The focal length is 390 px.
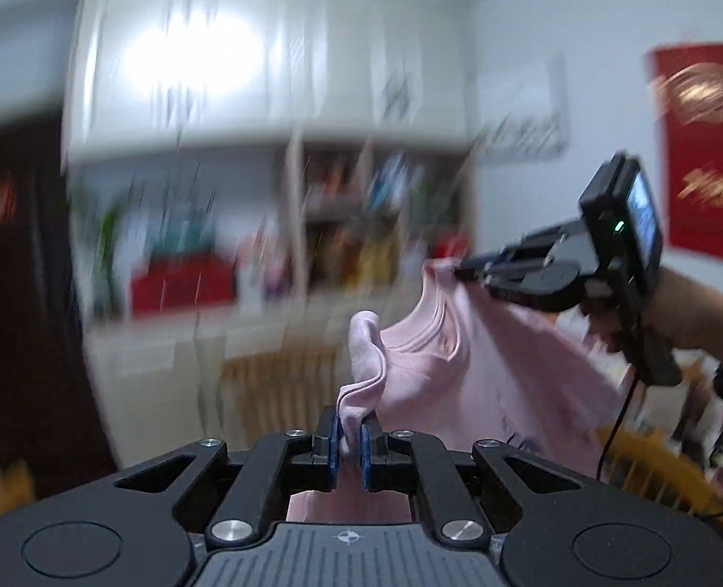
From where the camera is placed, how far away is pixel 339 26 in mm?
1601

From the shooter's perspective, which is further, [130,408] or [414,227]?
[414,227]

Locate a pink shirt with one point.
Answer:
(477,371)

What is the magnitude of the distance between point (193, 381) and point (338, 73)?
4.919 ft

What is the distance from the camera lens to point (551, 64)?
57.28 inches

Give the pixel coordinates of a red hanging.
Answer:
(704, 149)

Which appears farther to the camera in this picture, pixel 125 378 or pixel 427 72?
pixel 427 72

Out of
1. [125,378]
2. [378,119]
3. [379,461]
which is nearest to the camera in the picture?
[379,461]

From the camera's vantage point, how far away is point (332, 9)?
157.2 cm

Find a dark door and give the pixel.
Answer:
[2,271]

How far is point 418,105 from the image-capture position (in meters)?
1.808

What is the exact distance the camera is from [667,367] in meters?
0.250

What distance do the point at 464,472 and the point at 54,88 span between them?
2.212 m

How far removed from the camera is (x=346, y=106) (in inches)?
66.07

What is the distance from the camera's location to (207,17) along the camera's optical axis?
1.365m

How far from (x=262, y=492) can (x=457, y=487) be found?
0.039m

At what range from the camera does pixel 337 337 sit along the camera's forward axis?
63.22 inches

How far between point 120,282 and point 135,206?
349 millimetres

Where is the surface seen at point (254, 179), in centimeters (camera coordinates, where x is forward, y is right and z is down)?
(170.1, -48.1, -52.2)

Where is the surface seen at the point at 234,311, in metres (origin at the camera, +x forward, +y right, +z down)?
(1.476, -0.490, 0.065)
